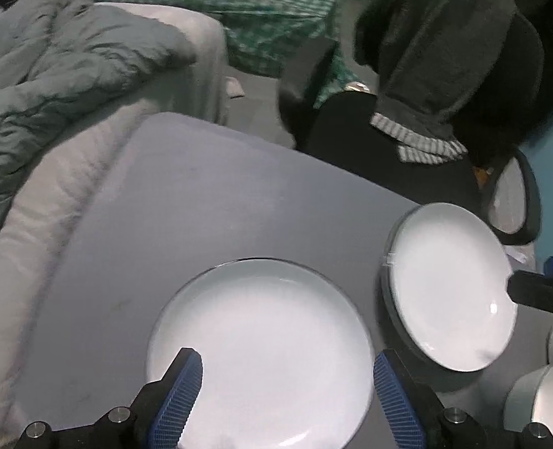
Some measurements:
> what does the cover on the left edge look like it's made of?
It looks like soft, wrinkled fabric.
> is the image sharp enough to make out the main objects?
Yes, it's a bit soft but the main objects are clear.
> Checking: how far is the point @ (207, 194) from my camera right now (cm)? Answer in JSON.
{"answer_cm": 28.4}
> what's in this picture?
A robot gripper is over a grey table with white round dishes on it, with a black chair and some bedding in the background.
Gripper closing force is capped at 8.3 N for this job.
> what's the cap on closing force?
8.3 N
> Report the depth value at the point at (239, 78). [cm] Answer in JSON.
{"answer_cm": 131.9}
